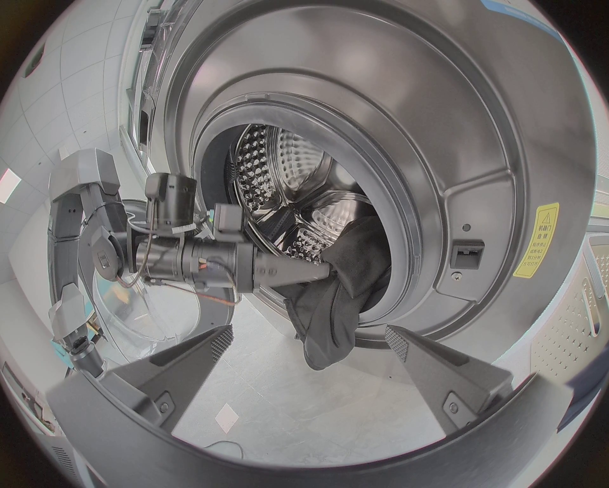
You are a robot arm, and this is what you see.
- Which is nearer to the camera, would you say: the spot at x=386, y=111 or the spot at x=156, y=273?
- The spot at x=386, y=111
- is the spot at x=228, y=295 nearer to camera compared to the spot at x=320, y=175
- Yes
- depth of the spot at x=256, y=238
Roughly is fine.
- ~355 millimeters
